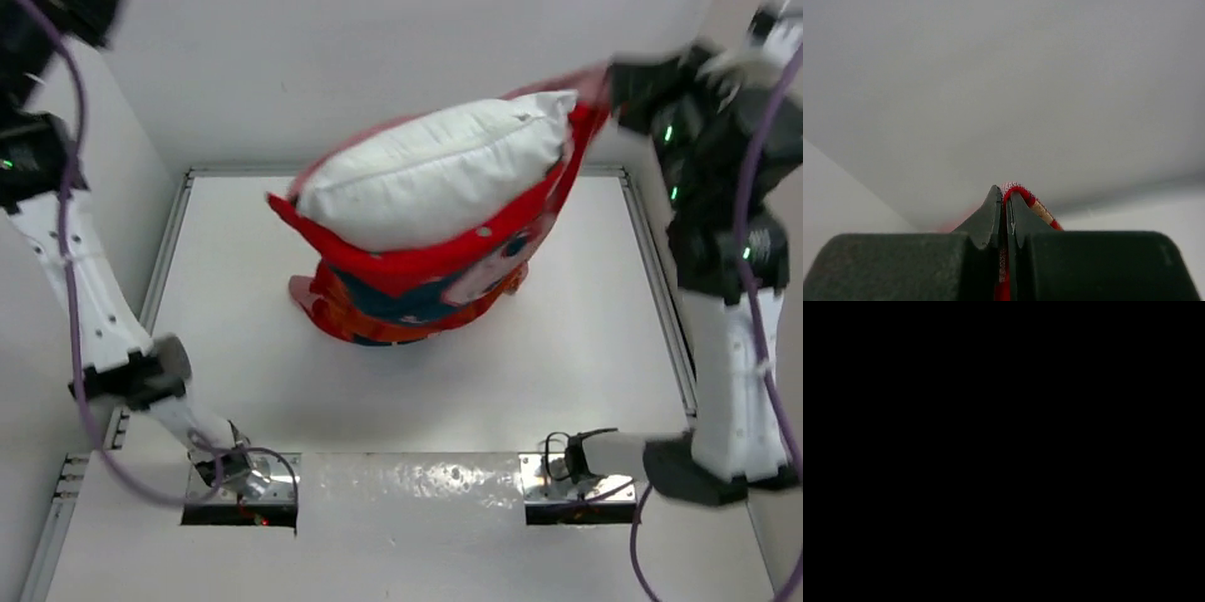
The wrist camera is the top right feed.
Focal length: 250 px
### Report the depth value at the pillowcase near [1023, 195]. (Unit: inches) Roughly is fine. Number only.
5

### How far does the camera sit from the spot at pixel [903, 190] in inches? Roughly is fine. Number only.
39

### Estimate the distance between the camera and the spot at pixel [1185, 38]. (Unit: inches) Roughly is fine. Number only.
19

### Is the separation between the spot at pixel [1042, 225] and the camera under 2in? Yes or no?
No

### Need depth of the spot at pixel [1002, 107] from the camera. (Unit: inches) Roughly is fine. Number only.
26

